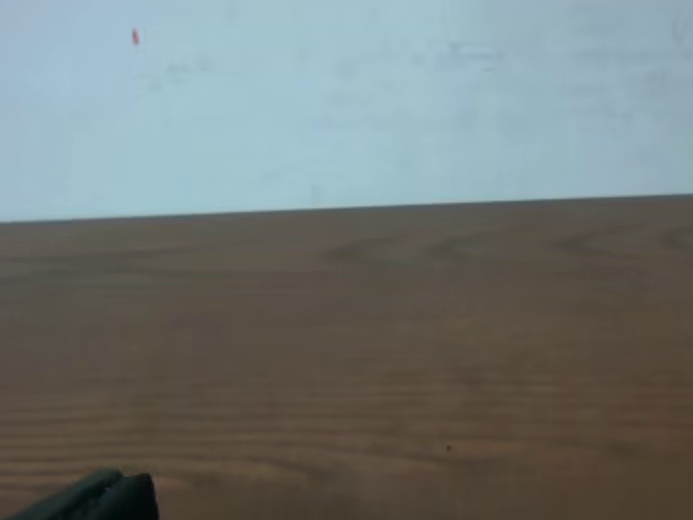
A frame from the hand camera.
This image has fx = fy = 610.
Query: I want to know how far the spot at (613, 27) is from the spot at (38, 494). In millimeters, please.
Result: 552 millimetres.
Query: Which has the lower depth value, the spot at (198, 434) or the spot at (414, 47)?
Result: The spot at (198, 434).
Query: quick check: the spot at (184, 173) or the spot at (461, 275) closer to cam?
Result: The spot at (461, 275).
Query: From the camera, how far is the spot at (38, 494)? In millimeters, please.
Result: 326 millimetres.
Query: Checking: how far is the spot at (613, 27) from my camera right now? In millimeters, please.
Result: 529 millimetres.
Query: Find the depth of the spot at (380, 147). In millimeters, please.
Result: 587 millimetres.
